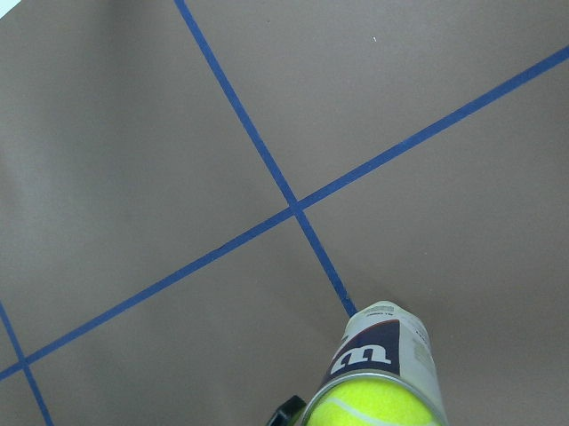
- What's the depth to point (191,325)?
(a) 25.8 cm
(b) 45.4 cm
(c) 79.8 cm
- b
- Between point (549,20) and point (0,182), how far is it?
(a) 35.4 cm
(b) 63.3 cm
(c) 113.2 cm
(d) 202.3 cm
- b
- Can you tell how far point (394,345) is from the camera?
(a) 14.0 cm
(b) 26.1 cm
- b
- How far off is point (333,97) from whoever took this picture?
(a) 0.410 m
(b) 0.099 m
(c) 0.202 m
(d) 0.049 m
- a
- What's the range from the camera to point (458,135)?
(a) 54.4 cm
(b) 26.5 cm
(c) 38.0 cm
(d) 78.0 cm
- c
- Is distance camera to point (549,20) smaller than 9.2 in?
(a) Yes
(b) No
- b
